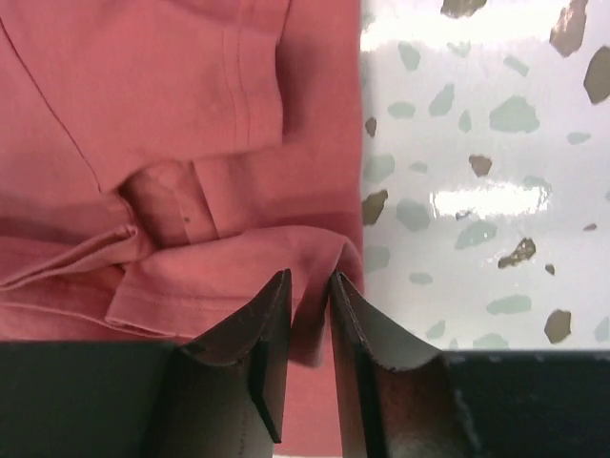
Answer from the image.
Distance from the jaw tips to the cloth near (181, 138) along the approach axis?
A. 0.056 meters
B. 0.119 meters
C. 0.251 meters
A
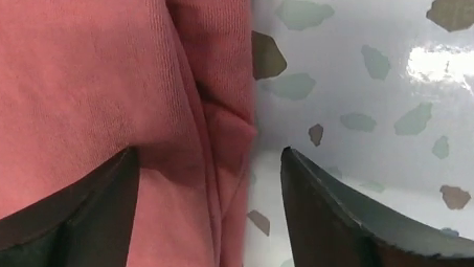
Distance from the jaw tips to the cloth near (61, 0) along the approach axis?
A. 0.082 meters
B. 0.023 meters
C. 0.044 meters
B
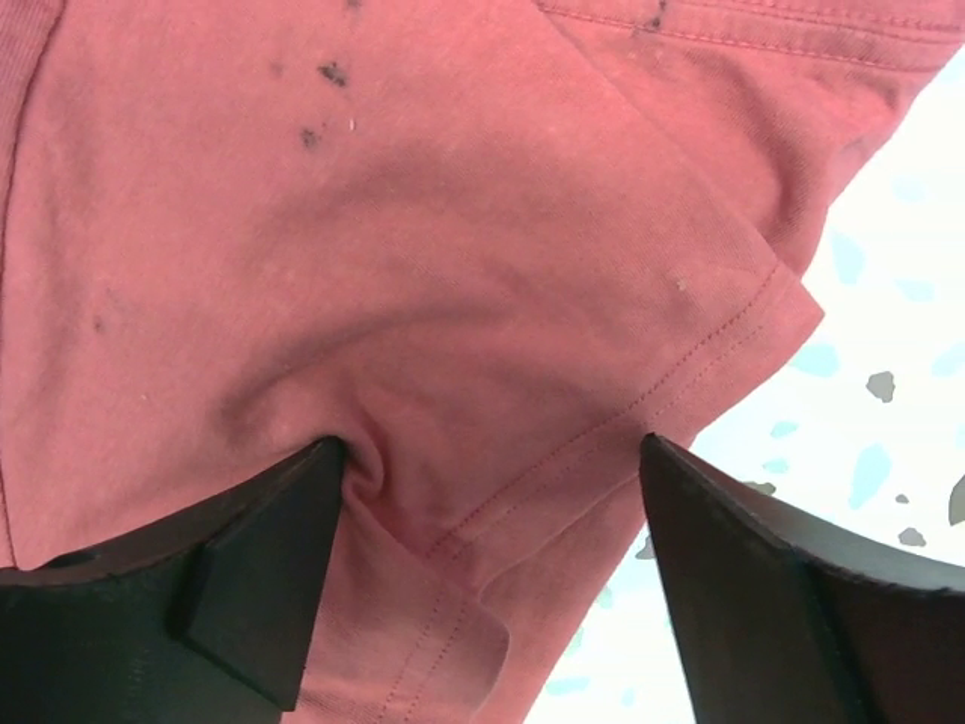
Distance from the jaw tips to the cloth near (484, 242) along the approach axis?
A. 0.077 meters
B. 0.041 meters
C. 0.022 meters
C
